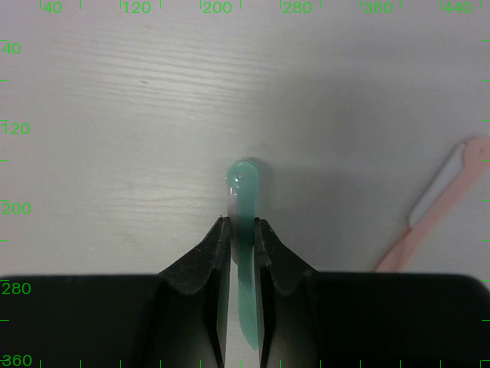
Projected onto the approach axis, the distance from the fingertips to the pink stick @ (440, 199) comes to 0.4 in.
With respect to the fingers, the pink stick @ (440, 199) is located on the right.
